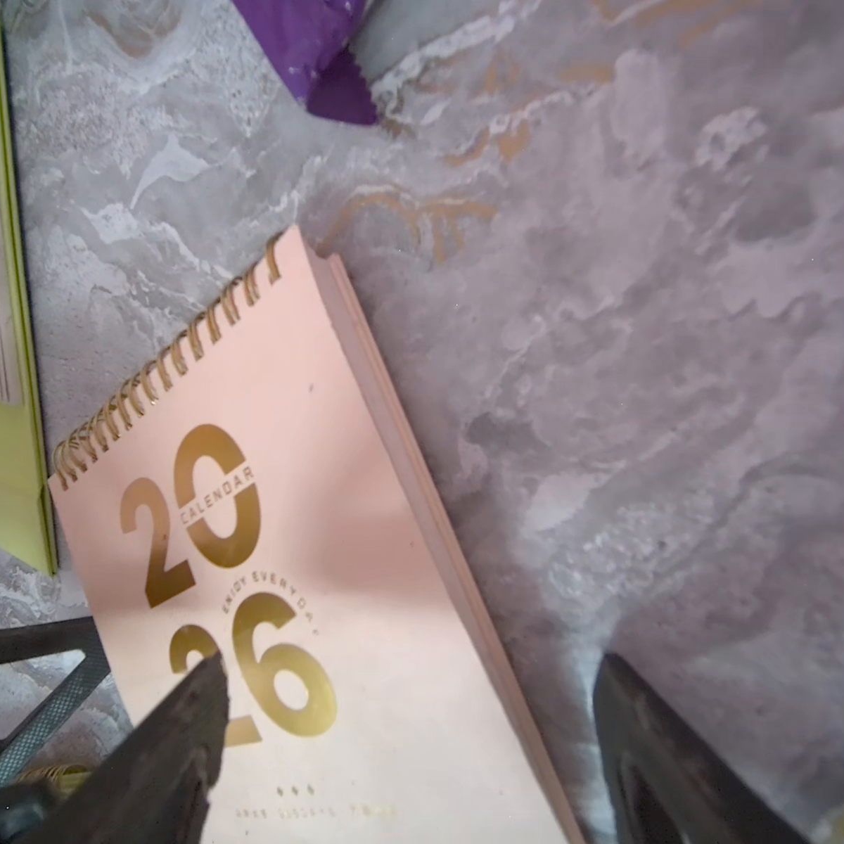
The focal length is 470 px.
1. Which way is the purple snack packet from the gripper, left or right?
left
2. From the tips of the fingers, how far forward along the approach axis is the purple snack packet (centimeters)?
4.5
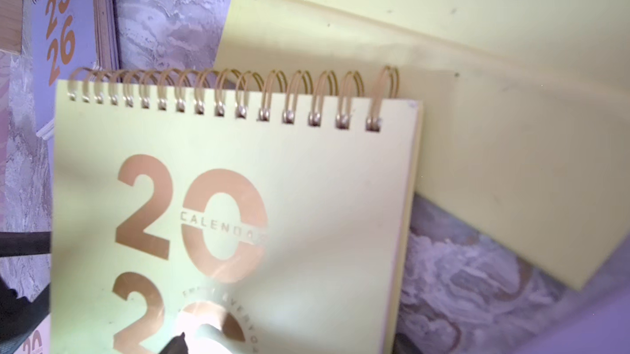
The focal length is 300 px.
3. Which way is the gold spiral at pixel (90, 87) from the gripper, left or right?
left
4. From the tips of the fingers, how far forward along the approach axis is the gold spiral at pixel (90, 87) (centimeters)?
6.6
